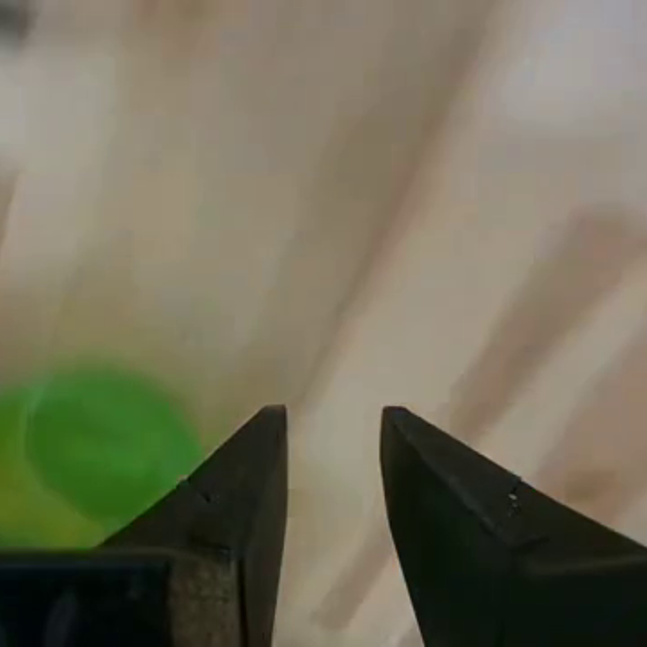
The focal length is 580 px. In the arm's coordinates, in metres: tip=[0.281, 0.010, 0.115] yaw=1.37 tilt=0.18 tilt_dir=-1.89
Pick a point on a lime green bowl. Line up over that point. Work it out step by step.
Lime green bowl: at (63, 452)
Where the gripper would land: (366, 271)
Offset right in the picture ~ -0.147 m
Offset up in the picture ~ -0.097 m
Picture right, in the arm's axes = (cos(yaw), sin(yaw)) = (cos(1.37), sin(1.37)) = (0.199, 0.980)
Picture up, in the arm's axes = (-sin(yaw), cos(yaw)) = (-0.980, 0.199)
Move = offset right * picture right + offset up * picture up = -0.147 * (0.199, 0.980) + (-0.097) * (-0.980, 0.199) = (0.066, -0.163) m
New position = tip + move = (0.281, 0.010) + (0.066, -0.163) = (0.347, -0.153) m
Distance to move = sqrt(0.066**2 + (-0.163)**2) = 0.176 m
Lined up to begin with (within 0.02 m)? 0.176 >= 0.02, so no
